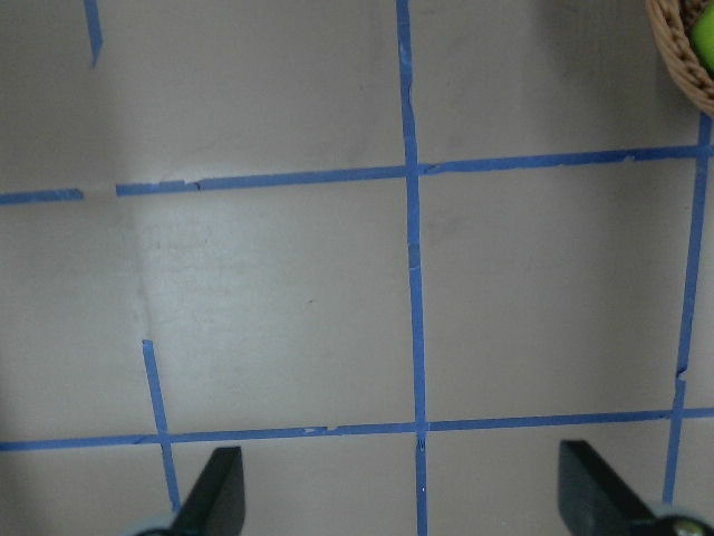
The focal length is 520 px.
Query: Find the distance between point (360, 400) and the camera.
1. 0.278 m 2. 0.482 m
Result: 2. 0.482 m
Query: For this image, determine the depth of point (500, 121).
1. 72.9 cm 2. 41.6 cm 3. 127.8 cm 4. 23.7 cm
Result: 2. 41.6 cm
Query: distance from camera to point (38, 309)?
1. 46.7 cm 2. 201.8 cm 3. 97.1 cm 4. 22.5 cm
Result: 1. 46.7 cm
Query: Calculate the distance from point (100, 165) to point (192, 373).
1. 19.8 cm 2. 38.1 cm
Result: 1. 19.8 cm
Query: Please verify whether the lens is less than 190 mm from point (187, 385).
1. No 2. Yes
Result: 1. No
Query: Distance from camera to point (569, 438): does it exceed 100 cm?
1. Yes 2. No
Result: 2. No
